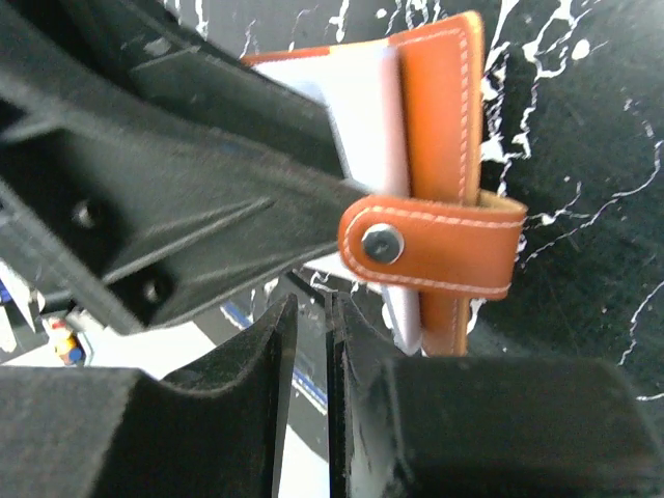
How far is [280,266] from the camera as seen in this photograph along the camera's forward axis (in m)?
0.121

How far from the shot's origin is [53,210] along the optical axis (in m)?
0.094

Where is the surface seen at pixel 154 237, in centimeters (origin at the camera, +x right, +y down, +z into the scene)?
(-4.9, -0.4, 11.2)

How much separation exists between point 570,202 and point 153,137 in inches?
4.87

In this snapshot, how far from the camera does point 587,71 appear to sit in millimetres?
117

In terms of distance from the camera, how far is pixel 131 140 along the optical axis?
88 millimetres

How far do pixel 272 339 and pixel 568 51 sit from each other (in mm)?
117

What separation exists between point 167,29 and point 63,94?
5.5cm

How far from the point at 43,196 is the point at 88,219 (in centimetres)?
1.2

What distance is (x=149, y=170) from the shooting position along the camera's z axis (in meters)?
0.100

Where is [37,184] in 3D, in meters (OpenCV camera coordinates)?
(-0.067, -0.016, 0.091)

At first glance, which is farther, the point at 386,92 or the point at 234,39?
the point at 234,39

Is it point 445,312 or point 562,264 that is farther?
point 562,264

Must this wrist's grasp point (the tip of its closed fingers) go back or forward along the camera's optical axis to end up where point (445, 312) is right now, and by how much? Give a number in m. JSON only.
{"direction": "back", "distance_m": 0.032}

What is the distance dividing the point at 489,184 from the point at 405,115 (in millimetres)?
56

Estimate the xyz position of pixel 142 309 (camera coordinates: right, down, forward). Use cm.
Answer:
(-5.4, 1.6, 11.6)

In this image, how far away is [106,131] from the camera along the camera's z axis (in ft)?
0.280

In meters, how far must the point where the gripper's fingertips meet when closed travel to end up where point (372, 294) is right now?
0.060

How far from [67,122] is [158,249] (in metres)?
0.037

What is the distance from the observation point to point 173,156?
0.094 metres

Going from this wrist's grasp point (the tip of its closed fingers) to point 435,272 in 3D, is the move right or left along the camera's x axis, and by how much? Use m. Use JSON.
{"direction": "right", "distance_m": 0.033}

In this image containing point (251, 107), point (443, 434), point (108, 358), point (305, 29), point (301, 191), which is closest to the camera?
point (443, 434)

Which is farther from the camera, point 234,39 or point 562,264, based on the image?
point 234,39

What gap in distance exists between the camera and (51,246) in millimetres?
96

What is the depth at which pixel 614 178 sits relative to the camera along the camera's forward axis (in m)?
0.121

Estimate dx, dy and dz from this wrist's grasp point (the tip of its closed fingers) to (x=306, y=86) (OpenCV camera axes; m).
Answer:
(-0.002, -0.079, 0.004)

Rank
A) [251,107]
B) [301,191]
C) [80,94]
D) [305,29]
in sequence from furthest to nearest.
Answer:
[305,29]
[251,107]
[301,191]
[80,94]
